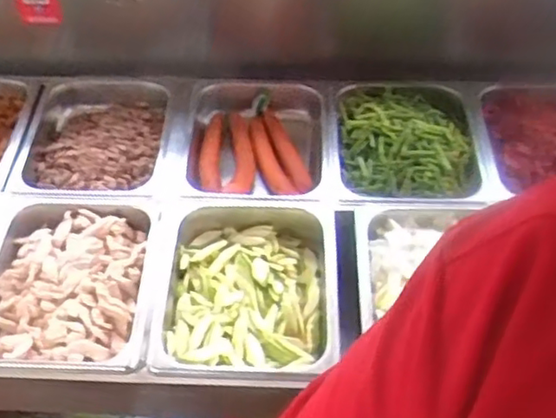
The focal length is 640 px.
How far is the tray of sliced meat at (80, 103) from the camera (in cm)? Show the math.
Edge pixels: (8, 189), (182, 85)
Physical size ≈ 38.9 cm
Size in pixels = sqrt((182 - 8)^2 + (189 - 85)^2) = 203 px
Distance = focal length * physical size / size in pixels = 640 * 38.9 / 203 = 122.6 cm
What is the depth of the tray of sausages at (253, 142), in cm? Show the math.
Edge pixels: (190, 142), (323, 142)
Physical size ≈ 25.2 cm
Size in pixels = 323 - 190 = 133 px
Distance = focal length * physical size / size in pixels = 640 * 25.2 / 133 = 121.3 cm
